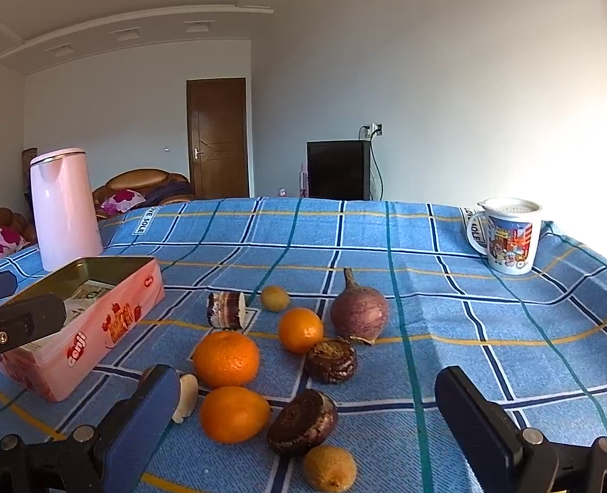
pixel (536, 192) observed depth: 35.9 in.
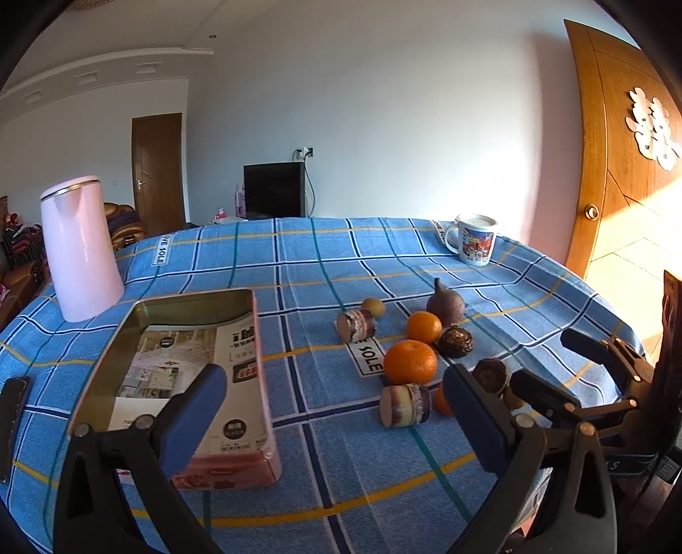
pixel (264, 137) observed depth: 76.8 in.
